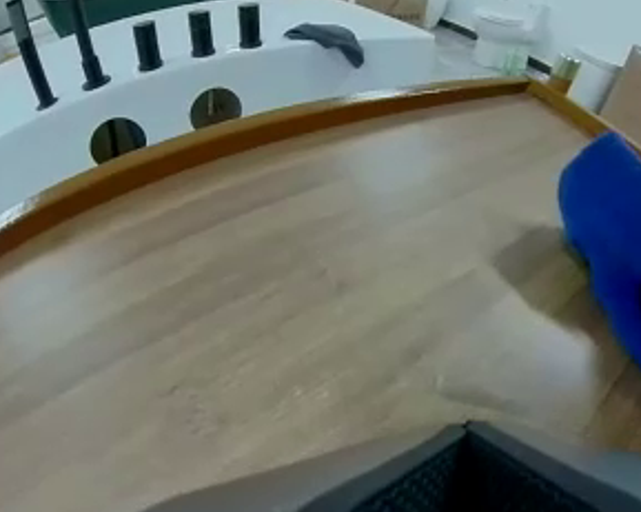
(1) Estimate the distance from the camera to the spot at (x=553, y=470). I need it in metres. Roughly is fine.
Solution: 0.06 metres.
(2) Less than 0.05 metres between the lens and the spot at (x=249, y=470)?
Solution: No.
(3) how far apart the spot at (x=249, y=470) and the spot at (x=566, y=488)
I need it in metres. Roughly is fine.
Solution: 0.09 metres.
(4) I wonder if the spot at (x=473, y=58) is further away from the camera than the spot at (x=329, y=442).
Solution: Yes.
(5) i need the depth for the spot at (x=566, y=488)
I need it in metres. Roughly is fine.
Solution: 0.05 metres.
